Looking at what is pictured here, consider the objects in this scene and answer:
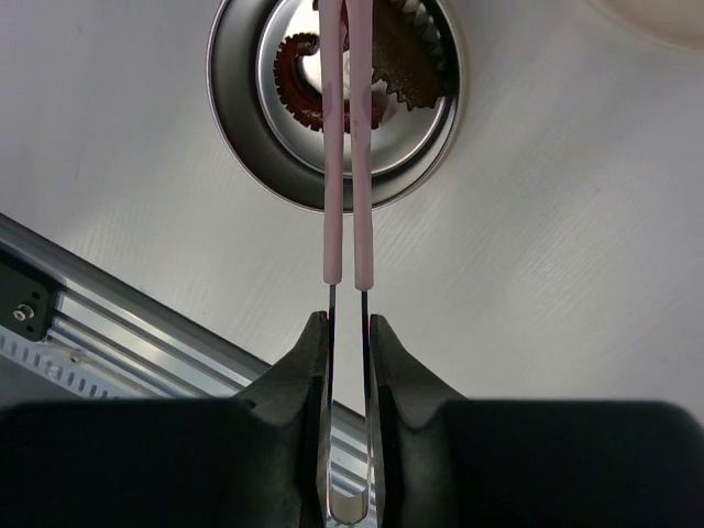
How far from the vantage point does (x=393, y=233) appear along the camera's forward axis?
0.263 metres

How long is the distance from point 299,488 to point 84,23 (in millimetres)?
280

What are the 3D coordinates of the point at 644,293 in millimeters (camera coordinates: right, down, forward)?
(171, 15, 253)

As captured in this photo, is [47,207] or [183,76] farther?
[47,207]

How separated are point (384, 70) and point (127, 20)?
148mm

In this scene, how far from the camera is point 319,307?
30.0 centimetres

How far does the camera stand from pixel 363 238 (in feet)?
0.429

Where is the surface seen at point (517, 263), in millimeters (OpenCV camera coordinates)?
(97, -3, 258)

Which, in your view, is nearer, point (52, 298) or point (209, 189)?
point (209, 189)

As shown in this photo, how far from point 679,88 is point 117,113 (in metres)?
0.302

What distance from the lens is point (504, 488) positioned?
0.030 meters

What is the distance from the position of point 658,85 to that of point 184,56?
0.242 metres

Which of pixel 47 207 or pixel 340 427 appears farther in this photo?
pixel 340 427

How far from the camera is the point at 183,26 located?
0.745ft

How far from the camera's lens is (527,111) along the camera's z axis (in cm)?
21.8

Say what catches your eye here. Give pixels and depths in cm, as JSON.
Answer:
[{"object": "lunch box", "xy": [235, 143], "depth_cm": 20.1}, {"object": "near-edge rail", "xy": [120, 330], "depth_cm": 34.3}]

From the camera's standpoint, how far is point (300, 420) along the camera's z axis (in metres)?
0.061

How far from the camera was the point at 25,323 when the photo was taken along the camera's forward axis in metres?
0.345
